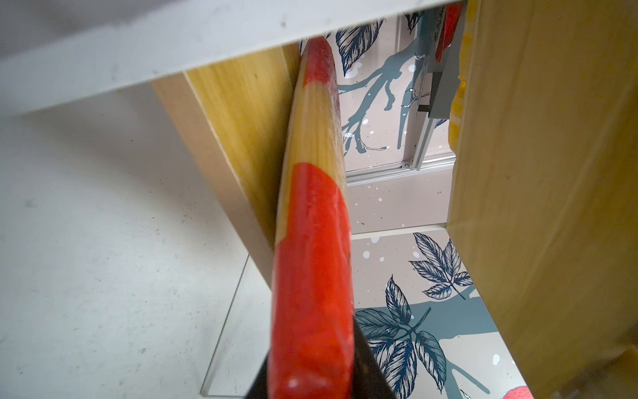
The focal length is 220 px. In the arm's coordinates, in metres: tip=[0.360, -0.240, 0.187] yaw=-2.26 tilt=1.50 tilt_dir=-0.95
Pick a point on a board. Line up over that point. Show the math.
Board: pixel (242, 138)
Going straight down, the gripper lands at: (0, 358)
Error right in the image ~ -0.065 m (measured in the arm's xy plane; from this camera angle, the point appears right of the landing spot)
Error up in the image ~ 0.038 m
Image right, in the arm's axes = (cos(yaw), sin(yaw)) = (cos(-2.26), sin(-2.26)) = (-0.636, -0.772)
Image up, in the arm's axes = (-sin(yaw), cos(yaw)) = (0.772, -0.636)
Move = error right * image right + error up * image up = -0.065 * (-0.636, -0.772) + 0.038 * (0.772, -0.636) = (0.071, 0.026) m
New position = tip + move = (0.360, -0.240) + (0.071, 0.026) = (0.431, -0.214) m
Length of the move = sqrt(0.071**2 + 0.026**2) = 0.076 m
Lined up before moving (within 0.02 m)? 0.076 >= 0.02, so no
